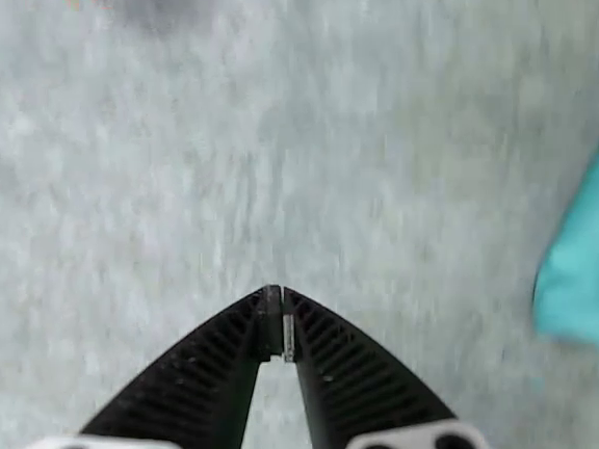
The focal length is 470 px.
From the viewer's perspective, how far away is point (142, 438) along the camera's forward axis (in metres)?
0.079

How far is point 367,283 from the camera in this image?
241 millimetres

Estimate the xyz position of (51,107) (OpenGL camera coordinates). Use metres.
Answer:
(-0.116, 0.055, -0.222)

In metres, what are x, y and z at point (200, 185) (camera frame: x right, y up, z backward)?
(-0.048, 0.019, -0.230)

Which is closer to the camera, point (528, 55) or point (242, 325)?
point (242, 325)

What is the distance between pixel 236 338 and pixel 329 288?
13.5cm

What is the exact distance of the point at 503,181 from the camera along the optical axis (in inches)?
8.85

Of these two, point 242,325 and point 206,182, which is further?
point 206,182

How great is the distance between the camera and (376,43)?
0.688 ft

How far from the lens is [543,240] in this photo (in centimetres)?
23.2

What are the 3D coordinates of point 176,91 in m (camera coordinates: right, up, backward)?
(-0.057, 0.061, -0.218)

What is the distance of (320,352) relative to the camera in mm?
105

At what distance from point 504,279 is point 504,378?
2.28 inches

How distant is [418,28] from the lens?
0.208m

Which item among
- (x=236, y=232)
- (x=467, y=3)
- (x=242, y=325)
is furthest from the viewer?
(x=236, y=232)

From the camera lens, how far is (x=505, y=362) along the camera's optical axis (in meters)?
0.252

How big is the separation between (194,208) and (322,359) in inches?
5.80

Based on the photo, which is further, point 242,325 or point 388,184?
point 388,184

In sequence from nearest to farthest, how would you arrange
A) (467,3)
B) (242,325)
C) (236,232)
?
1. (242,325)
2. (467,3)
3. (236,232)

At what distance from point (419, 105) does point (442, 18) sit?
0.123 feet

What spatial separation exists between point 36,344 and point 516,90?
0.900ft

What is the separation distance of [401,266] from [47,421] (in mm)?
219

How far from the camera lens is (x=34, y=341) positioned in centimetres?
25.7
